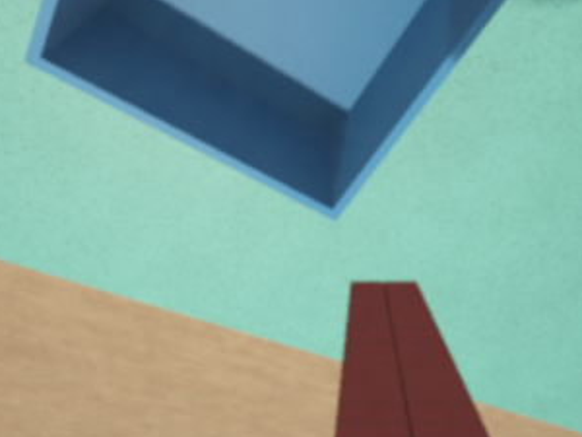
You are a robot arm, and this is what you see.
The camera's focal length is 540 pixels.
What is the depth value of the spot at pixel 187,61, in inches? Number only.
10.3
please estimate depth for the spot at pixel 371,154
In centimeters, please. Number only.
21.6
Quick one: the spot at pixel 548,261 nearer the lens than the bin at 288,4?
no
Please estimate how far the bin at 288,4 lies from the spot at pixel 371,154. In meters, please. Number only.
0.085
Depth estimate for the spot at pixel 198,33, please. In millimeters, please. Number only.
259
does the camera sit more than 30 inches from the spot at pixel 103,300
yes
